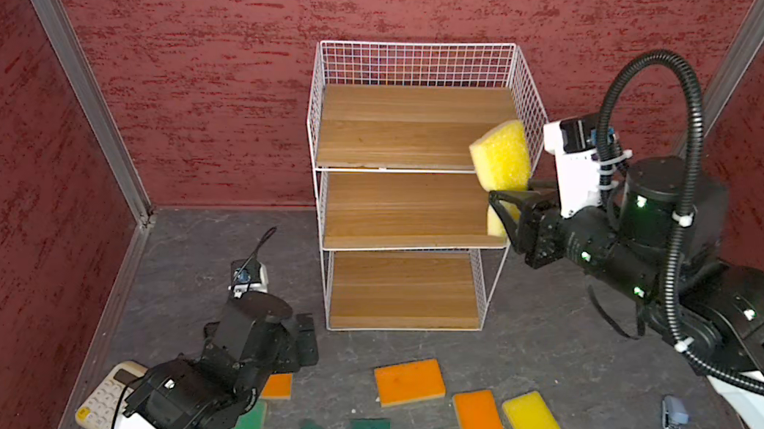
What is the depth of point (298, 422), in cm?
91.8
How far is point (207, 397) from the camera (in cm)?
48.9
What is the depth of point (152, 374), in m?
0.503
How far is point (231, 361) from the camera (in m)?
0.526
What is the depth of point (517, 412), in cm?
92.1
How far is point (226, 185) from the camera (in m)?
1.250
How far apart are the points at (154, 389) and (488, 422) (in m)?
0.597
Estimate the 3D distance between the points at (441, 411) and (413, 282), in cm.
27.2
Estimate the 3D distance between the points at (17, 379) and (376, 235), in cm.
62.5
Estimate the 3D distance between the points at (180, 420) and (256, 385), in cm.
9.5
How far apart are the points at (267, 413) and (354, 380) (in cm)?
16.4
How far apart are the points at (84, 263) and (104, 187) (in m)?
0.184
